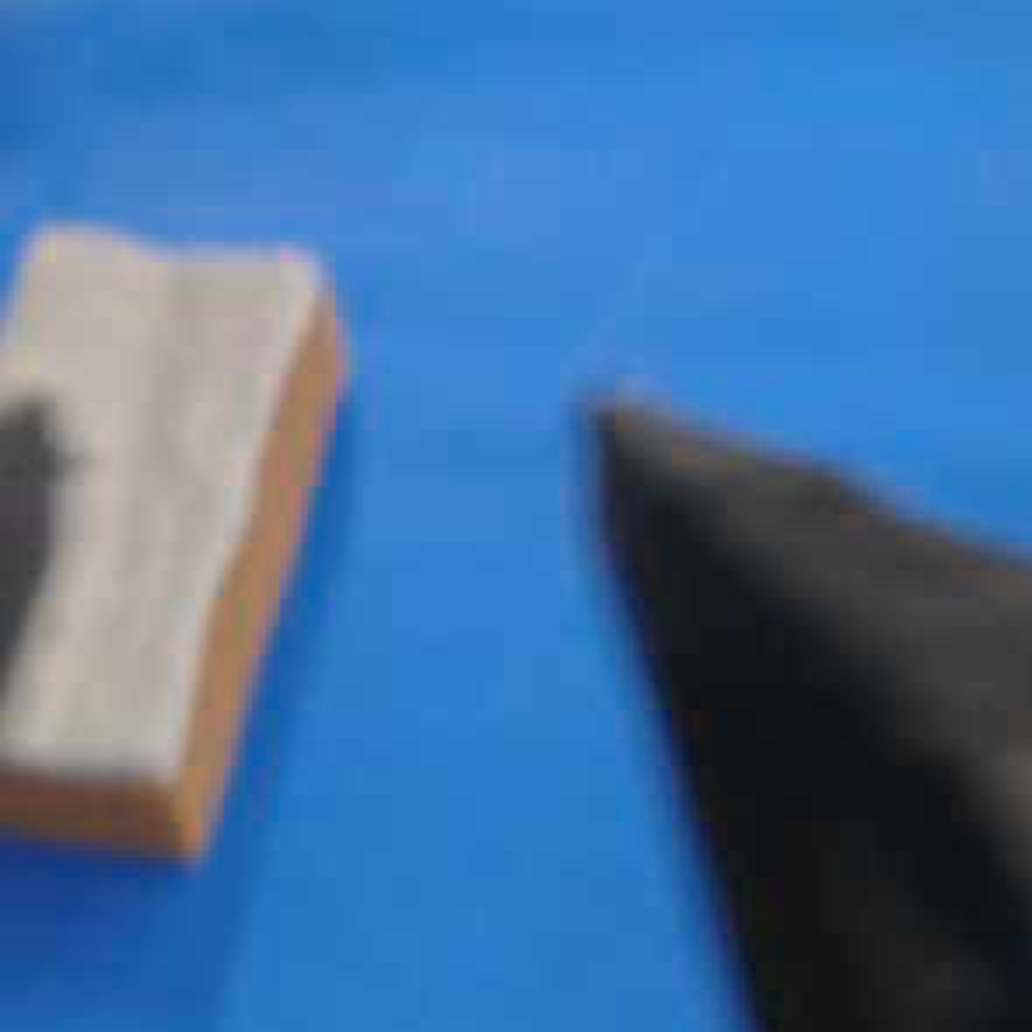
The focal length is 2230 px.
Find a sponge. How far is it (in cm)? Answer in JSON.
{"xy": [145, 533], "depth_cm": 35.3}
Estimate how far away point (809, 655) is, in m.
0.135
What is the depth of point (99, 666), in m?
0.338
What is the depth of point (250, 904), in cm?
34.8
